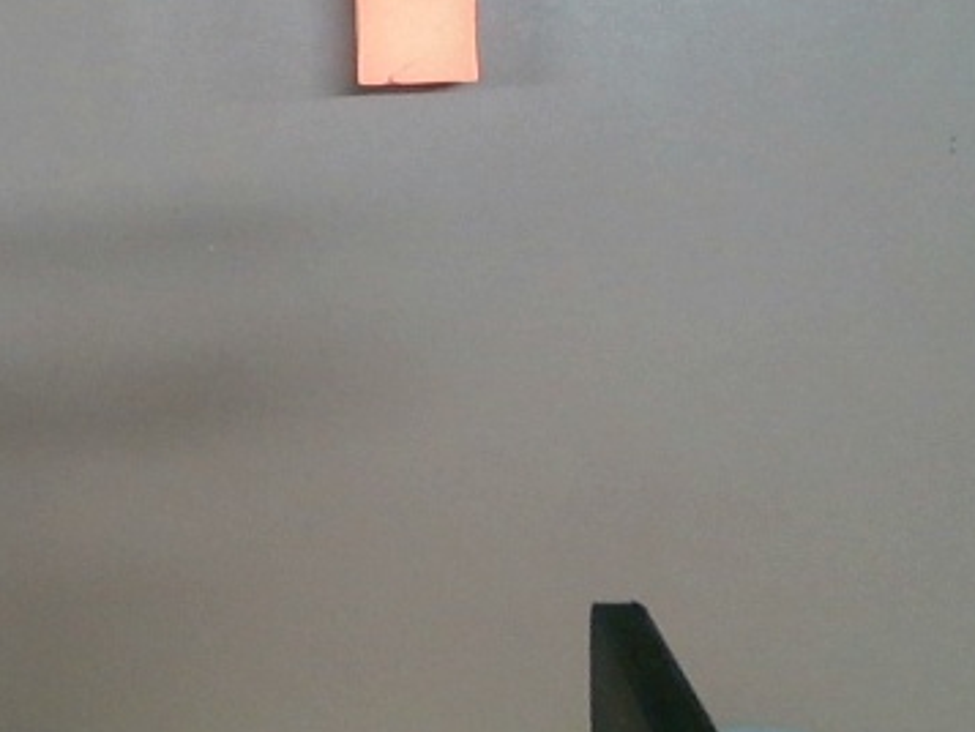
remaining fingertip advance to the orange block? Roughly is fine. 39 centimetres
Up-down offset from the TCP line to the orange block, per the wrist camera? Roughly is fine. 13 centimetres up
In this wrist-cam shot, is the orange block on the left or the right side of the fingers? right
